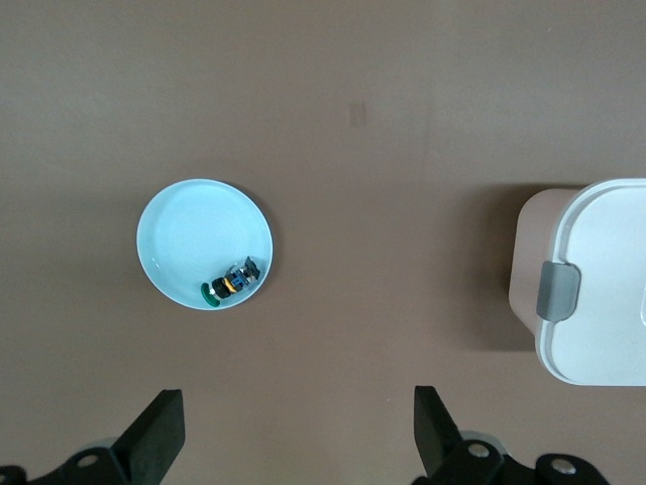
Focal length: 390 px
**In this image, which is closer: the spot at x=555, y=102 or the spot at x=605, y=313? Format: JSON**
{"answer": "spot at x=605, y=313"}

**Is the spot at x=574, y=427 nearer to the camera than the spot at x=2, y=212, or the other way round? Format: JSON**
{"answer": "spot at x=2, y=212"}

**How far from the camera would you say the spot at x=45, y=247 is? Answer in inches. Format: JSON**
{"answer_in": 21.6}

**How far away from the viewer does the spot at x=199, y=195 sit? Answer in inches. Format: JSON**
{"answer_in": 21.0}

**Checking: how far is the spot at x=83, y=369 from my camera right now? Answer in inches. Format: JSON**
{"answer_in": 23.5}

**The spot at x=555, y=102 and the spot at x=45, y=247: distance? Answer in inches. Format: JSON**
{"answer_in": 28.7}

